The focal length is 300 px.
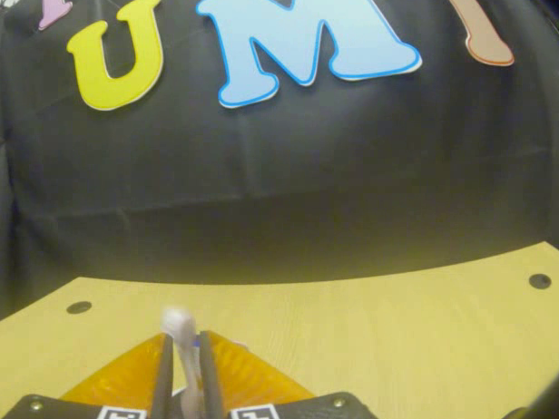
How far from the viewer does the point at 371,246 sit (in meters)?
0.51

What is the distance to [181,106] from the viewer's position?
0.52m

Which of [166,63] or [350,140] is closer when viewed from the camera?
[350,140]

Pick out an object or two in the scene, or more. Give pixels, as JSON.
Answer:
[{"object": "toothbrush", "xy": [183, 345]}]

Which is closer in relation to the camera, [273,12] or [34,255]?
[273,12]

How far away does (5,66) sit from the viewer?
1.882ft

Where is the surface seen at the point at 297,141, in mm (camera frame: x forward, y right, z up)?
(484, 34, 130)

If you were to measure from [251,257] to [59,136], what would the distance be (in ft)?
2.02

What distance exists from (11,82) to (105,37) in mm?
483

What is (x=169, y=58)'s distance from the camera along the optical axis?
0.50 m

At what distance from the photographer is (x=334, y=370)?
0.29m

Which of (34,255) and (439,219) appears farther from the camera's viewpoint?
(34,255)

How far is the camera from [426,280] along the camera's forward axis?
1.511 feet

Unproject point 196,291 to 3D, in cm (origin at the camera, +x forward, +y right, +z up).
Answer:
(52.0, -15.2, -18.0)

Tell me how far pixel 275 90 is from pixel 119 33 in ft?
1.44

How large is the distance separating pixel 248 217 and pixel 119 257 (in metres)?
0.36

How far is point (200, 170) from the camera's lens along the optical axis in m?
0.54

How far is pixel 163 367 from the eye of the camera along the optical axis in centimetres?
9.0
